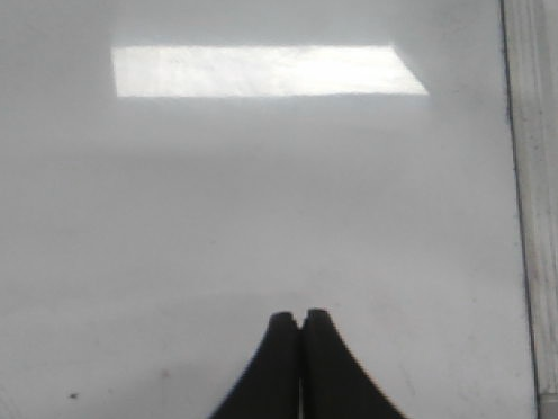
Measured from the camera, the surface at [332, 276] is 161 millimeters away.
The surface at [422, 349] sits 150 millimeters from the camera.
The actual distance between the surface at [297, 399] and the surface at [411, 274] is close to 87 millimeters.
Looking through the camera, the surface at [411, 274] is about 161 millimeters away.
